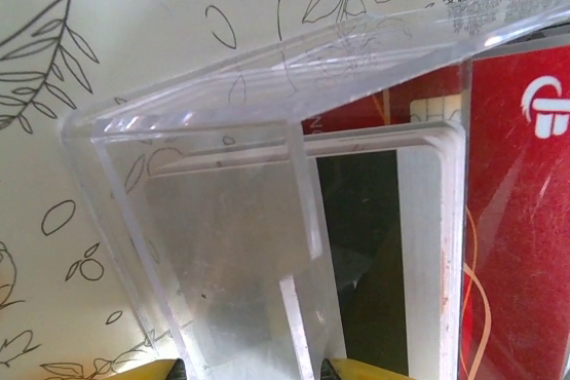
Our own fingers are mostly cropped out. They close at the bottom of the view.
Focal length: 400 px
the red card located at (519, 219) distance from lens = 3.2 inches.
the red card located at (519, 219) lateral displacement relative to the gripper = Right 2.1 inches.
